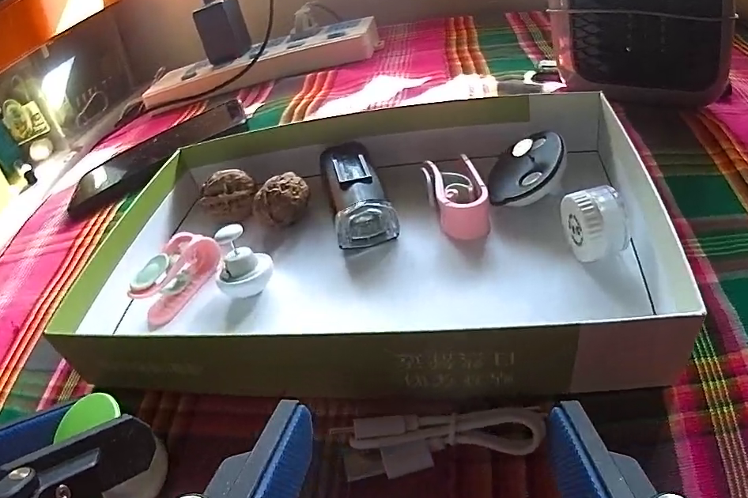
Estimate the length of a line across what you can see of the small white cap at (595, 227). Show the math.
Physical span ≈ 2.6 cm
Endpoints: (586, 189), (603, 257)
Apparent span = √((603 − 586)² + (257 − 189)²) = 70 px
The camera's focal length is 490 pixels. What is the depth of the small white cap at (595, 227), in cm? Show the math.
Depth = focal length × physical span ÷ apparent span = 490 × 2.6 ÷ 70 = 18.2 cm
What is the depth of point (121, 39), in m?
0.519
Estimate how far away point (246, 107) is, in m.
0.388
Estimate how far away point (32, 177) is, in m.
0.403
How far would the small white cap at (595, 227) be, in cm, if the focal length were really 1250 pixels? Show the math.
Depth = focal length × physical span ÷ apparent span = 1250 × 2.6 ÷ 70 = 46.4 cm
